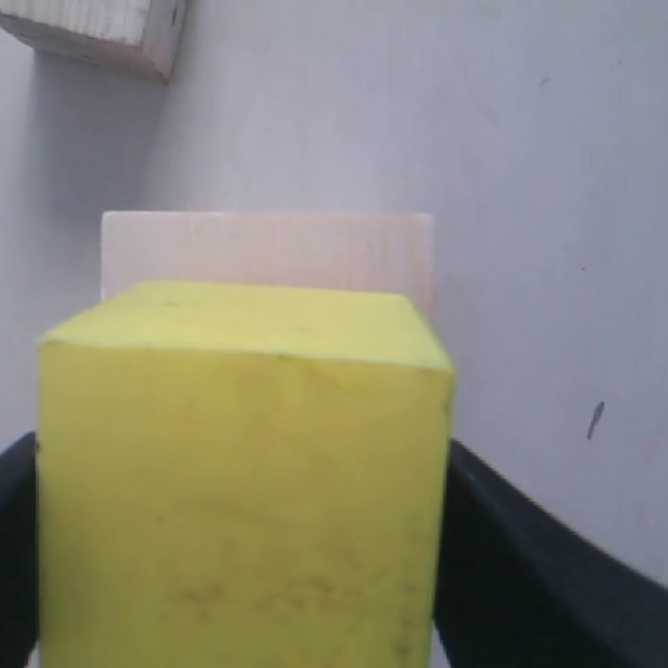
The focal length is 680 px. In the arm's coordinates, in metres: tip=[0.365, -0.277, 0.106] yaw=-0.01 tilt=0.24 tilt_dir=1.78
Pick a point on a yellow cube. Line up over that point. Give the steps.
Yellow cube: pixel (245, 439)
Going straight down, the gripper lands at: (250, 485)
Offset right in the image ≈ 0.001 m
Offset up in the image ≈ 0.019 m
Image right, in the arm's axes = (cos(yaw), sin(yaw)) = (cos(-0.01), sin(-0.01)) = (1.000, -0.010)
Image up, in the arm's axes = (-sin(yaw), cos(yaw)) = (0.010, 1.000)
Move = offset right * image right + offset up * image up = 0.001 * (1.000, -0.010) + 0.019 * (0.010, 1.000) = (0.001, 0.019) m
New position = tip + move = (0.365, -0.277) + (0.001, 0.019) = (0.366, -0.258) m
Length of the move = sqrt(0.001^2 + 0.019^2) = 0.019 m
Lined up to begin with (within 0.02 m)? 0.019 < 0.02, so yes
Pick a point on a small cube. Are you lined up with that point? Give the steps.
Small cube: pixel (127, 35)
Going straight down, the gripper lands at: (250, 485)
Offset right in the image ≈ -0.037 m
Offset up in the image ≈ 0.096 m
Image right, in the arm's axes = (cos(yaw), sin(yaw)) = (cos(-0.01), sin(-0.01)) = (1.000, -0.010)
Image up, in the arm's axes = (-sin(yaw), cos(yaw)) = (0.010, 1.000)
Move = offset right * image right + offset up * image up = -0.037 * (1.000, -0.010) + 0.096 * (0.010, 1.000) = (-0.036, 0.096) m
New position = tip + move = (0.365, -0.277) + (-0.036, 0.096) = (0.329, -0.181) m
Length of the move = sqrt((-0.036)^2 + 0.096^2) = 0.103 m
Lined up (within 0.02 m)? 0.103 >= 0.02, so no
